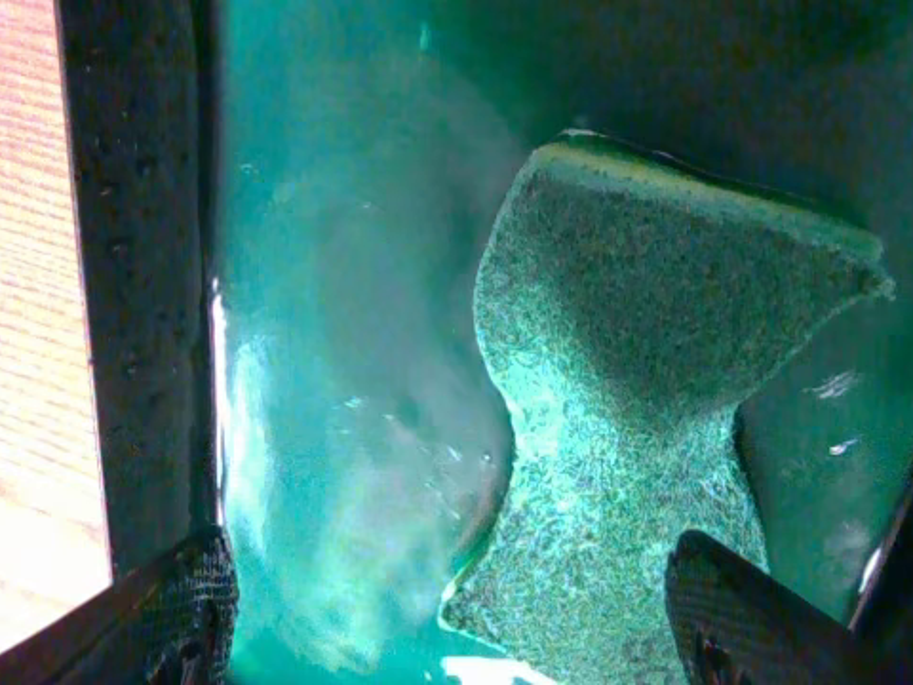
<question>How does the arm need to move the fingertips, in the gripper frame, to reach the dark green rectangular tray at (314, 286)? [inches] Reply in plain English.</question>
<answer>To land the fingertips on the dark green rectangular tray at (314, 286), translate the gripper 1.4 inches left, 0.6 inches up and 3.1 inches forward.</answer>
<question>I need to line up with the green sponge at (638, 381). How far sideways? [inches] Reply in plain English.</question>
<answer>I need to move sideways to line up with the green sponge at (638, 381), and the move is 1.4 inches right.</answer>
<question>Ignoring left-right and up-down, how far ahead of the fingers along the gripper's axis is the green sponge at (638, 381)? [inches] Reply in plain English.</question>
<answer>The along-axis distance from the fingertips to the green sponge at (638, 381) works out to 1.1 inches.</answer>
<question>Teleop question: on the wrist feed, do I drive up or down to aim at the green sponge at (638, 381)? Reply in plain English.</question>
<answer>In this camera frame, the fingers aim at the green sponge at (638, 381) once they move up.</answer>
